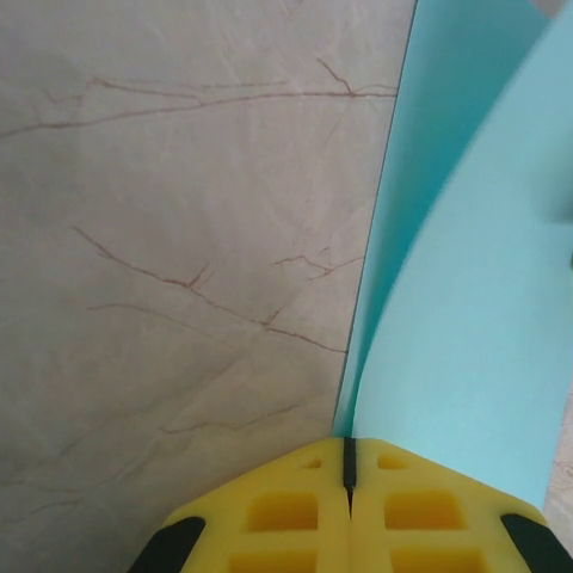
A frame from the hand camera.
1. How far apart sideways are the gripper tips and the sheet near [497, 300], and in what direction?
Right by 36 mm
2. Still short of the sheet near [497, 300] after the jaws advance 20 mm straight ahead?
Yes
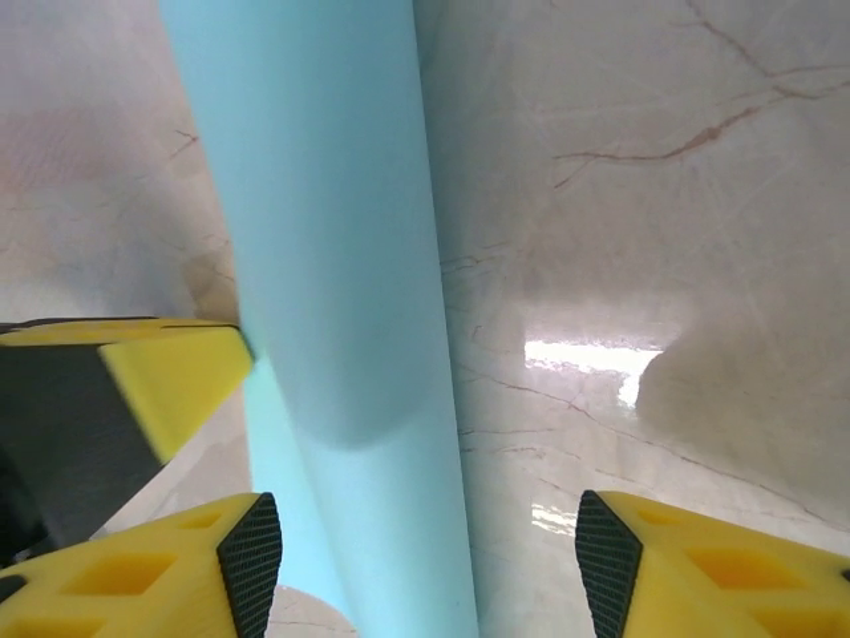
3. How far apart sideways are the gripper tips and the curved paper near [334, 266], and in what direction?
Left by 18 mm
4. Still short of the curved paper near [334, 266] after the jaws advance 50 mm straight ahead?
No
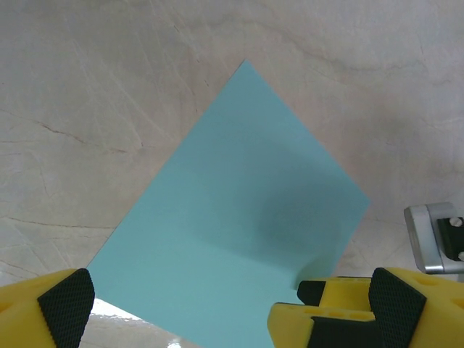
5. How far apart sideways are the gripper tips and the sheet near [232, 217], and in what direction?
Right by 3 mm
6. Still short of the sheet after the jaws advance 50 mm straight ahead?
Yes
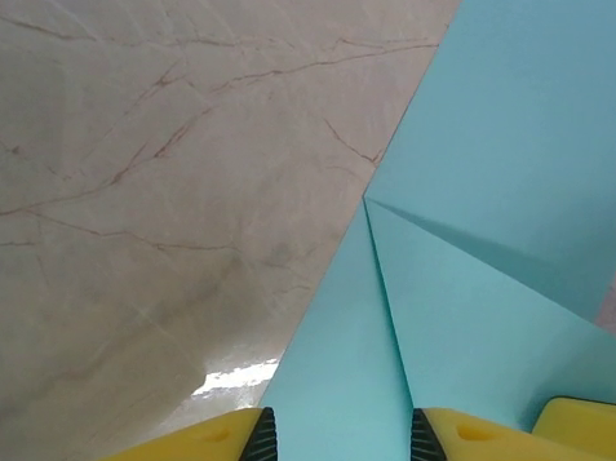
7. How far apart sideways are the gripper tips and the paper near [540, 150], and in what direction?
Right by 61 mm
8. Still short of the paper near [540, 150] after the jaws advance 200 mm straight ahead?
No
